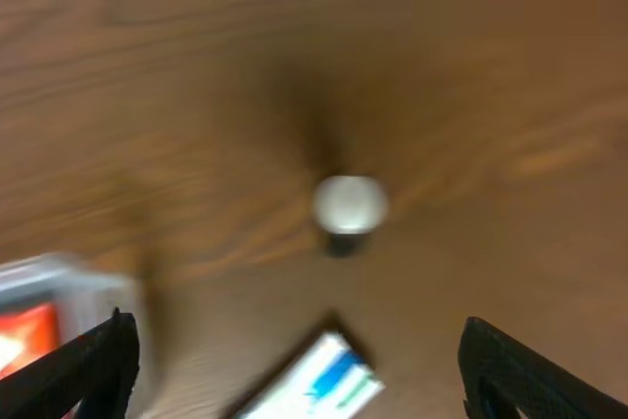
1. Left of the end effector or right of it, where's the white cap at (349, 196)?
right
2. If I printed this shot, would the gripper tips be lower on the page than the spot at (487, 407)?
no
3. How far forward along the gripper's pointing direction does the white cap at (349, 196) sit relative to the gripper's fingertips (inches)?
4.4
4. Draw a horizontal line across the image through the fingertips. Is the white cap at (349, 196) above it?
yes
